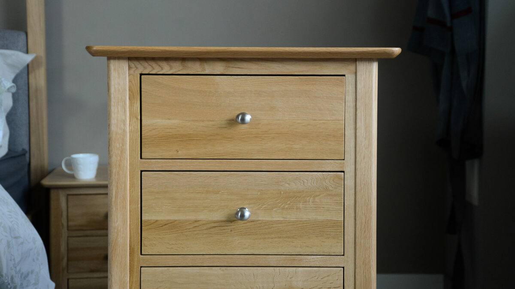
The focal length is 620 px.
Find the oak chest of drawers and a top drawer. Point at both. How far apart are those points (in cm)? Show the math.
Oak chest of drawers: at (241, 167), depth ≈ 122.8 cm
Top drawer: at (227, 96), depth ≈ 121.5 cm
Offset across the image ≈ 14.2 cm
Depth offset = 122.8 − 121.5 = 1.3 cm
Distance = √(offset across the image² + depth offset²) = √(14.2² + 1.3²) = 14.3 cm
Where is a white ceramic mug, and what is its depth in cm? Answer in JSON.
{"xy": [82, 165], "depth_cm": 191.4}
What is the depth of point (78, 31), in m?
2.141
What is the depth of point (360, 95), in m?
1.219
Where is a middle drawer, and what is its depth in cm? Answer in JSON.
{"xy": [218, 202], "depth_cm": 123.0}
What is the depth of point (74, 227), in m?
1.895
